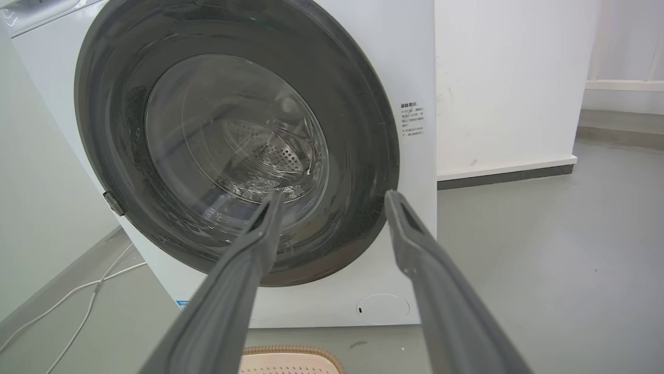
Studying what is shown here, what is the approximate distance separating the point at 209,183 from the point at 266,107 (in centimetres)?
19.9

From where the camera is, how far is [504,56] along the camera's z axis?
0.755m

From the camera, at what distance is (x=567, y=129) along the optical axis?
834mm

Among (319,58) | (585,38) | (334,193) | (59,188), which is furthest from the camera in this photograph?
(59,188)

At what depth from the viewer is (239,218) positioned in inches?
19.67

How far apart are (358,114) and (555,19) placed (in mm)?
809

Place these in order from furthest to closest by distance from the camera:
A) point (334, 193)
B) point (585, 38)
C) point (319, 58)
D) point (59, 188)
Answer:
1. point (59, 188)
2. point (585, 38)
3. point (334, 193)
4. point (319, 58)

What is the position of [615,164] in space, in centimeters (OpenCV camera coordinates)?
(107.9, -7.2, 91.1)

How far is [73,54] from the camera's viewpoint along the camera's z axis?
375mm

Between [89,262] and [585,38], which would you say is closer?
[585,38]

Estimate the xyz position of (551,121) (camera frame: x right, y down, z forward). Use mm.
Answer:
(743, -208, 831)

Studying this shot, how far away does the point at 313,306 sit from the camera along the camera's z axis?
1.875 feet

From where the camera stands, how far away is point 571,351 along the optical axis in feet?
1.507

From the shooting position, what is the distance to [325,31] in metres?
0.284

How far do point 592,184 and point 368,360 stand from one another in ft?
3.156

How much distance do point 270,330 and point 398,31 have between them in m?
0.698

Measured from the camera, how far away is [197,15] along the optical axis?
0.992ft

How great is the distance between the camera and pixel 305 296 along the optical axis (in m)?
0.558

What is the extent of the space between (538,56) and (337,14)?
784mm

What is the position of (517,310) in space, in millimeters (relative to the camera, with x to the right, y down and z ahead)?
(420, 284, 556)

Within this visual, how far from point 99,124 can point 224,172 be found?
0.654 ft

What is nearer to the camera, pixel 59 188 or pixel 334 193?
pixel 334 193

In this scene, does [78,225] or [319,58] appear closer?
[319,58]
